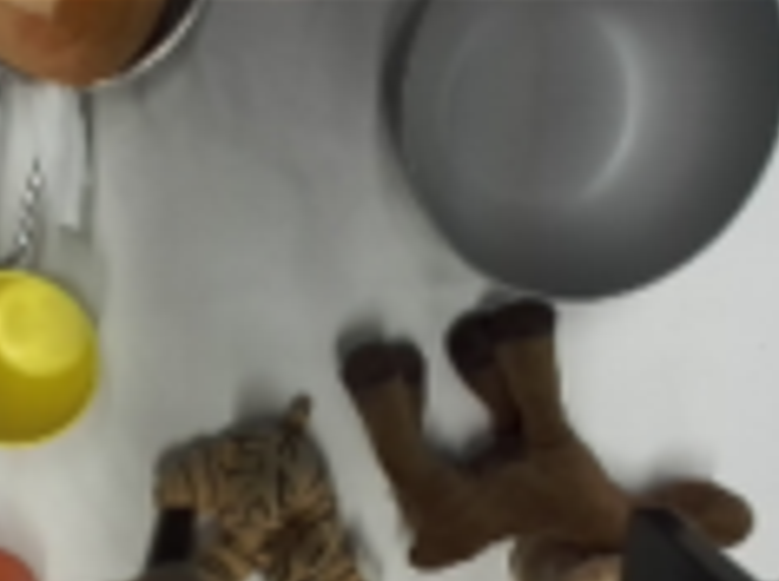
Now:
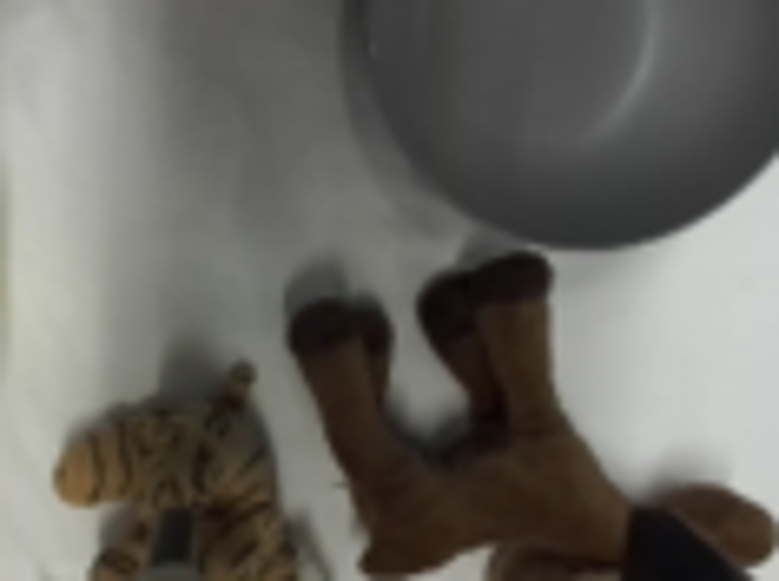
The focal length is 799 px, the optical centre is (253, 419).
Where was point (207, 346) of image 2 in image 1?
[272, 384]
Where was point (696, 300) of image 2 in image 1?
[680, 325]
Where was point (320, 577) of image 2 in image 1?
[374, 570]
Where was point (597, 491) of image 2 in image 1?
[601, 491]
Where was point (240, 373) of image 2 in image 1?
[300, 404]
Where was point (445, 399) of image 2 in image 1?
[472, 418]
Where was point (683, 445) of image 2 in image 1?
[674, 446]
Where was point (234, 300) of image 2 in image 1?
[293, 345]
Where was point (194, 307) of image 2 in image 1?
[261, 352]
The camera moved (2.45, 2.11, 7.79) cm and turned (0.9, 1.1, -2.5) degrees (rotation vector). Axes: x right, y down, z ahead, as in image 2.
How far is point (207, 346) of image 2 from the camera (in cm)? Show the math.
Same point in image 1: (272, 384)
Lens distortion: small
Corrected for the turn = (272, 384) rotated by (-0.9, -1.1, 2.5) degrees = (258, 397)
Shift in x = 258 - 207 = 51 px
Pixels from centre = 258 - 253 = 5 px
Depth = (focal length × move right - pixels from centre × move ahead) / shift = (799 × 2.45 - 5 × 7.79) / 51 = (1957.55 - 38.95) / 51 = 1918.6 / 51 = 37.6 cm
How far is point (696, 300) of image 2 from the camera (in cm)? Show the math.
Same point in image 1: (680, 325)
Lens distortion: small
Corrected for the turn = (680, 325) rotated by (-0.9, -1.1, 2.5) degrees = (663, 357)
Shift in y = 357 - 300 = 57 px
Pixels from centre = 357 - 419 = -62 px
Depth = (focal length × move down - pixels from centre × move ahead) / shift = (799 × 2.11 - (-62) × 7.79) / 57 = (1685.89 - (-482.98)) / 57 = 2168.87 / 57 = 38.1 cm
